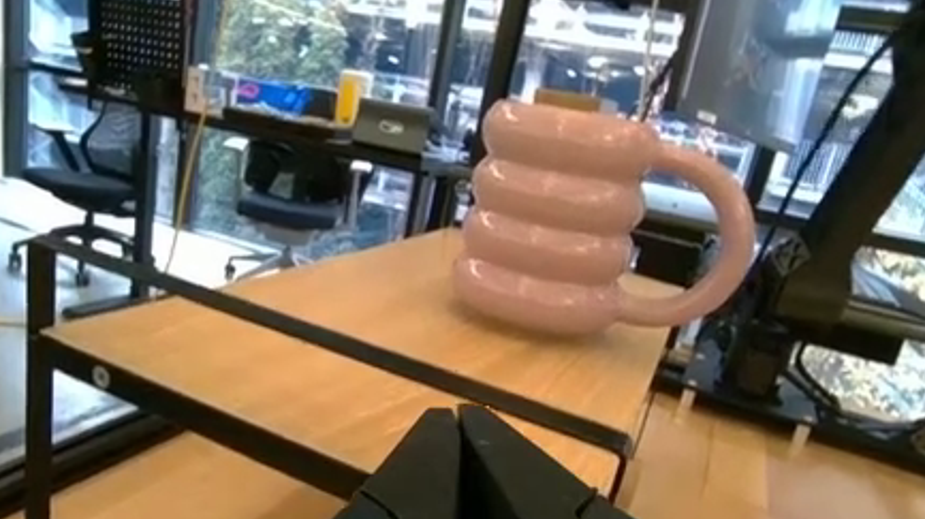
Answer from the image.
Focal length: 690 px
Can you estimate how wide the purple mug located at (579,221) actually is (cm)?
approx. 13 cm

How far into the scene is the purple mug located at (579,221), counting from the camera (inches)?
approx. 12 in

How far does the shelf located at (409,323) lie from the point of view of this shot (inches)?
approx. 13 in

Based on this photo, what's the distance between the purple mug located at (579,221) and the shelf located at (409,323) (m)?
approx. 0.09 m

